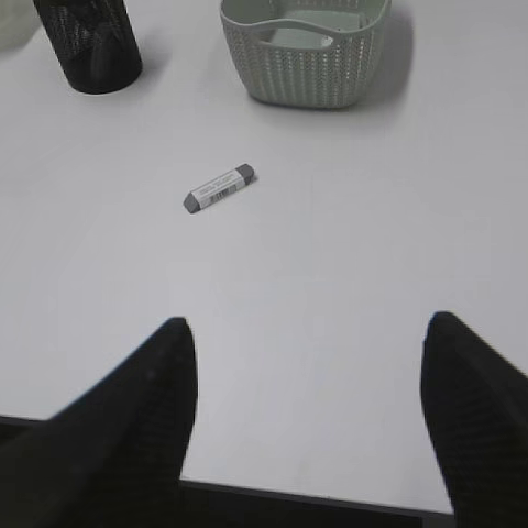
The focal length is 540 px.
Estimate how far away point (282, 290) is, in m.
0.391
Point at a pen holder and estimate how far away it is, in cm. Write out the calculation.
Position in the image: (90, 33)
Opposite edges: (55, 52), (130, 27)
Apparent size = sqrt((130 - 55)**2 + (52 - 27)**2) = 79 px
Actual size ~ 7.4 cm
Depth = focal length * actual size / apparent size = 540 * 7.4 / 79 = 50.6 cm
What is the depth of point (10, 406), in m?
0.344
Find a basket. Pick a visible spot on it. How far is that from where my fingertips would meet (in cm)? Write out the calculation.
Where the fingertips would meet: pixel (311, 356), depth ~ 12.1 cm
Basket: pixel (308, 54), depth ~ 46.3 cm
Ahead = object depth - fingertip depth = 46.3 - 12.1 = 34.2 cm
Right of the fingertips ~ -0.6 cm
Down from the fingertips ~ -18.7 cm
Straight-line distance = sqrt(ahead**2 + right**2 + down**2) = sqrt(34.2**2 + (-0.6)**2 + (-18.7)**2) = 39.0 cm
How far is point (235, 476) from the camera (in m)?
0.314
